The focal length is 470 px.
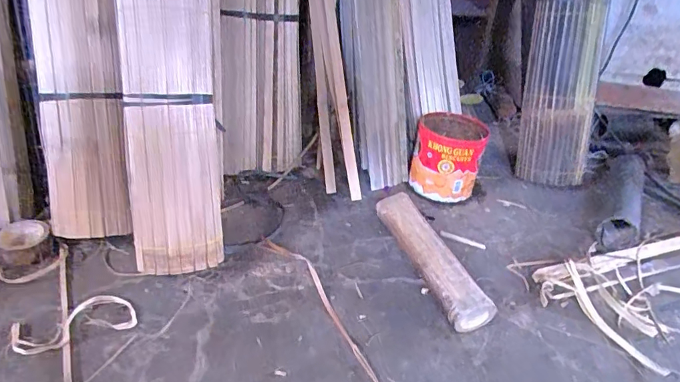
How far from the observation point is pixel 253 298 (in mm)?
750

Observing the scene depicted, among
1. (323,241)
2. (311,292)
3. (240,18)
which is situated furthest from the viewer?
(240,18)

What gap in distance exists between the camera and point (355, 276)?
0.82 m

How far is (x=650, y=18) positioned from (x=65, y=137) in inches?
56.40

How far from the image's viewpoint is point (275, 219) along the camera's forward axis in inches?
37.74

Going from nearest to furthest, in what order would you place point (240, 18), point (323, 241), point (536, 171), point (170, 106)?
point (170, 106) < point (323, 241) < point (240, 18) < point (536, 171)

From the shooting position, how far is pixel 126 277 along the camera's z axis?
755 millimetres

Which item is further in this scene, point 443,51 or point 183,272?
point 443,51

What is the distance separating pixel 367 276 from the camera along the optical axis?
0.82m

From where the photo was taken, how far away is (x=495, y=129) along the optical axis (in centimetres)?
144.9

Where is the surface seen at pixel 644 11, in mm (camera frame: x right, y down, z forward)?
(818, -481, 1259)

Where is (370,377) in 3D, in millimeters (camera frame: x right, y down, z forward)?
(43, 261, 657)

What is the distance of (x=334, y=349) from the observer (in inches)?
27.13

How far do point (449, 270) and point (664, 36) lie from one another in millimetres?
1023

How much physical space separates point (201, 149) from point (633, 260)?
824mm

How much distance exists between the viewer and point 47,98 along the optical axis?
754 mm

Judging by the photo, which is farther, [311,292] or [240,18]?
[240,18]

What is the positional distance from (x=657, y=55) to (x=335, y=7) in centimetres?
92.4

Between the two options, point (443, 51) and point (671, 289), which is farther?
point (443, 51)

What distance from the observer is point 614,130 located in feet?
4.39

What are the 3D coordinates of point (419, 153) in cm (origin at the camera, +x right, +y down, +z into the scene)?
(17.7, -8.2, 104.4)

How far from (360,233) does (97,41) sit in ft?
2.31

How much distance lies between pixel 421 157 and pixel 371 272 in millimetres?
329
